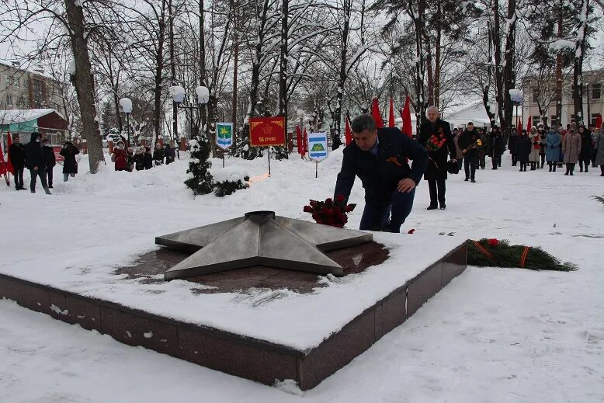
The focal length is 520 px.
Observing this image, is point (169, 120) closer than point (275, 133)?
No

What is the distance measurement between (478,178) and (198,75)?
1909cm

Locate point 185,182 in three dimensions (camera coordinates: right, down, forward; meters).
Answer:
(-2.88, -0.48, 12.79)

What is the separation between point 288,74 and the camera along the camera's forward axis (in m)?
25.2

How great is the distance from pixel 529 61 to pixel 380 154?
31.0 meters

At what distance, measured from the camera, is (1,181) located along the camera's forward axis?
19000 millimetres

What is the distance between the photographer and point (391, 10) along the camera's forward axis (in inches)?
1089

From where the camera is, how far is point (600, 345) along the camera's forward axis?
3.12 m

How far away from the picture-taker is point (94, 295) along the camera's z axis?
3416mm

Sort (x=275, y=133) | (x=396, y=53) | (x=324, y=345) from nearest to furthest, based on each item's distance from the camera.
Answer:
1. (x=324, y=345)
2. (x=275, y=133)
3. (x=396, y=53)

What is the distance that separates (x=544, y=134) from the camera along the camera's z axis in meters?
21.1

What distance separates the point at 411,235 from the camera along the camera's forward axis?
5.13 m

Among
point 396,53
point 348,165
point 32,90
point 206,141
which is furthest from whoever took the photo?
point 32,90

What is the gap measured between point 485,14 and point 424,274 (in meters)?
24.4

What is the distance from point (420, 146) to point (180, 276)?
3.10 m

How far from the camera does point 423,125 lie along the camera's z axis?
9492mm

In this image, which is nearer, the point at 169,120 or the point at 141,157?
the point at 141,157

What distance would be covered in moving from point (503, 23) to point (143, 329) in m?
27.3

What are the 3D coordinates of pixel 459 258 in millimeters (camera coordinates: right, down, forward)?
(1463, 527, 4801)

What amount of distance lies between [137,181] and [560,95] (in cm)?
2646

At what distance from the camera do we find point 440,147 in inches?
372

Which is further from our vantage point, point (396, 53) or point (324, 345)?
point (396, 53)

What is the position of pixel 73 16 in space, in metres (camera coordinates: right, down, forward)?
(-7.36, -5.95, 16.61)
